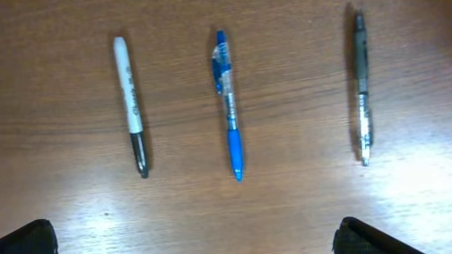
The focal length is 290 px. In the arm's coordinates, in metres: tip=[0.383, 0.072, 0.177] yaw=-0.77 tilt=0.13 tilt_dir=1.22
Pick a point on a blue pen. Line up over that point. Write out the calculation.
Blue pen: pixel (227, 103)
Where the gripper would land: (208, 100)
Gap right in the image ~ 0.017 m
Gap up in the image ~ -0.002 m
Image right, in the arm's axes = (cos(yaw), sin(yaw)) = (cos(-0.77), sin(-0.77)) = (0.718, -0.696)
Image up, in the arm's axes = (-sin(yaw), cos(yaw)) = (0.696, 0.718)
Move = gap right * image right + gap up * image up = 0.017 * (0.718, -0.696) + (-0.002) * (0.696, 0.718) = (0.011, -0.013) m
Target = tip + move = (0.383, 0.072) + (0.011, -0.013) = (0.394, 0.059) m
Distance to move = sqrt(0.011**2 + (-0.013)**2) = 0.017 m
Lined up already (within 0.02 m)? 0.017 < 0.02, so yes
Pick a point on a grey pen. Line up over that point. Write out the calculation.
Grey pen: pixel (363, 85)
Where the gripper would land: (208, 100)
Gap right in the image ~ 0.137 m
Gap up in the image ~ 0.017 m
Image right, in the arm's axes = (cos(yaw), sin(yaw)) = (cos(-0.77), sin(-0.77)) = (0.718, -0.696)
Image up, in the arm's axes = (-sin(yaw), cos(yaw)) = (0.696, 0.718)
Move = gap right * image right + gap up * image up = 0.137 * (0.718, -0.696) + 0.017 * (0.696, 0.718) = (0.110, -0.083) m
Target = tip + move = (0.383, 0.072) + (0.110, -0.083) = (0.493, -0.011) m
Distance to move = sqrt(0.110**2 + (-0.083)**2) = 0.138 m
Lined up already (within 0.02 m)? 0.138 >= 0.02, so no
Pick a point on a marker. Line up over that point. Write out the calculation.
Marker: pixel (131, 103)
Where the gripper would land: (208, 100)
Gap right in the image ~ -0.070 m
Gap up in the image ~ -0.002 m
Image right, in the arm's axes = (cos(yaw), sin(yaw)) = (cos(-0.77), sin(-0.77)) = (0.718, -0.696)
Image up, in the arm's axes = (-sin(yaw), cos(yaw)) = (0.696, 0.718)
Move = gap right * image right + gap up * image up = -0.070 * (0.718, -0.696) + (-0.002) * (0.696, 0.718) = (-0.052, 0.047) m
Target = tip + move = (0.383, 0.072) + (-0.052, 0.047) = (0.331, 0.119) m
Distance to move = sqrt((-0.052)**2 + 0.047**2) = 0.070 m
Lined up already (within 0.02 m)? 0.070 >= 0.02, so no
